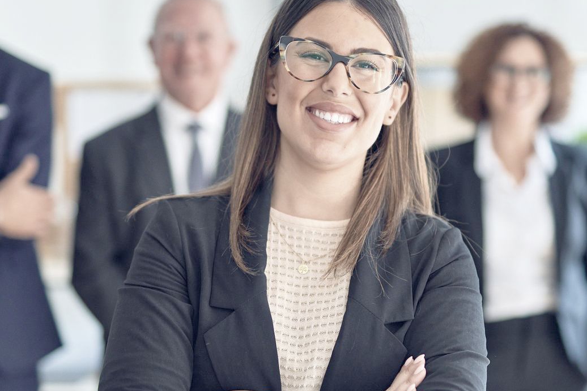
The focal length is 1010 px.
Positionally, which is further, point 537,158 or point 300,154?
point 537,158

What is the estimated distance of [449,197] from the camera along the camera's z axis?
2713mm

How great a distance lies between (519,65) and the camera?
2.79 metres

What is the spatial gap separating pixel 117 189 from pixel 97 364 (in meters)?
1.96

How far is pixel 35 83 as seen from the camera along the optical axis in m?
2.60

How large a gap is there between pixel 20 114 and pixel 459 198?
115 cm

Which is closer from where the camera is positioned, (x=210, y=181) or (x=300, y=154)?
(x=300, y=154)

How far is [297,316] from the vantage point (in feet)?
5.02

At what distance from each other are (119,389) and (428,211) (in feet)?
1.90

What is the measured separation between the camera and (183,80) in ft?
9.00

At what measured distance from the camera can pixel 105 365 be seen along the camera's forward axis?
151 cm

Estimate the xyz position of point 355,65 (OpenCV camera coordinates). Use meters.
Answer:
(0.09, -0.19, 1.53)

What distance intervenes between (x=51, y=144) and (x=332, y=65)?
1.29m

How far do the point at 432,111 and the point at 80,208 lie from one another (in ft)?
6.78

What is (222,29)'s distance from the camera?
2.80 metres

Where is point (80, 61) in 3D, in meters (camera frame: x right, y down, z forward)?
(-0.91, -0.57, 4.40)

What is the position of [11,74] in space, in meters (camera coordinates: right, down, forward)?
(-0.70, -0.30, 2.57)

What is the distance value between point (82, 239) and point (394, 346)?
1.33 meters

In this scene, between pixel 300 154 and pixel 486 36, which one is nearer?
pixel 300 154

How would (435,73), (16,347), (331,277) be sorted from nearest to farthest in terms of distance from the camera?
(331,277), (16,347), (435,73)

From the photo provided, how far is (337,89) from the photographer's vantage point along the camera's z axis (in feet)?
4.97

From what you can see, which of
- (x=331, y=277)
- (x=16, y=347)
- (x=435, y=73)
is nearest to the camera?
(x=331, y=277)

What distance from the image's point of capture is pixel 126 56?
4.40m
